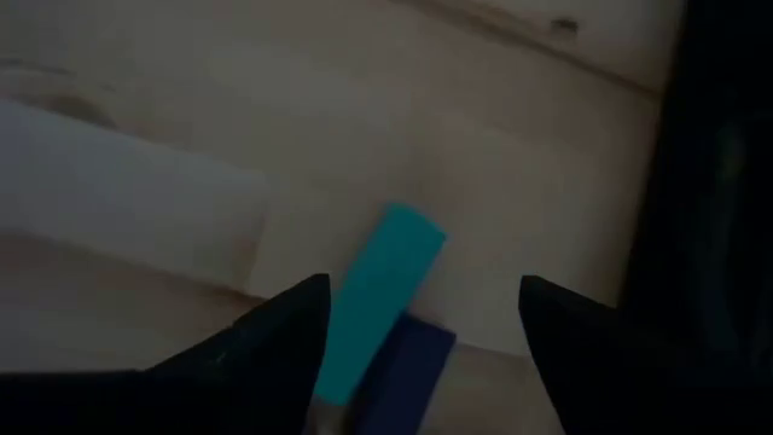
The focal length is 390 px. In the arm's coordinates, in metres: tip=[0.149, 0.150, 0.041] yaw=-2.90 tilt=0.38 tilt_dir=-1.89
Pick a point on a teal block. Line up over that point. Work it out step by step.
Teal block: pixel (381, 296)
Going straight down, the gripper lands at: (397, 264)
Error right in the picture ≈ -0.006 m
Error up in the picture ≈ -0.012 m
Picture right, in the arm's axes = (cos(yaw), sin(yaw)) = (cos(-2.90), sin(-2.90)) = (-0.971, -0.239)
Picture up, in the arm's axes = (-sin(yaw), cos(yaw)) = (0.239, -0.971)
Move = error right * picture right + error up * picture up = -0.006 * (-0.971, -0.239) + (-0.012) * (0.239, -0.971) = (0.003, 0.013) m
New position = tip + move = (0.149, 0.150) + (0.003, 0.013) = (0.152, 0.163) m
Length of the move = sqrt(0.003^2 + 0.013^2) = 0.013 m
Lined up already (within 0.02 m)? 0.013 < 0.02, so yes
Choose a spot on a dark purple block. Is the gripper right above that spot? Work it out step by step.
Dark purple block: pixel (405, 375)
Going straight down, the gripper lands at: (397, 264)
Error right in the picture ≈ 0.004 m
Error up in the picture ≈ -0.043 m
Picture right, in the arm's axes = (cos(yaw), sin(yaw)) = (cos(-2.90), sin(-2.90)) = (-0.971, -0.239)
Picture up, in the arm's axes = (-sin(yaw), cos(yaw)) = (0.239, -0.971)
Move = error right * picture right + error up * picture up = 0.004 * (-0.971, -0.239) + (-0.043) * (0.239, -0.971) = (-0.014, 0.041) m
New position = tip + move = (0.149, 0.150) + (-0.014, 0.041) = (0.135, 0.191) m
Length of the move = sqrt((-0.014)^2 + 0.041^2) = 0.043 m
Lined up (within 0.02 m)? 0.043 >= 0.02, so no
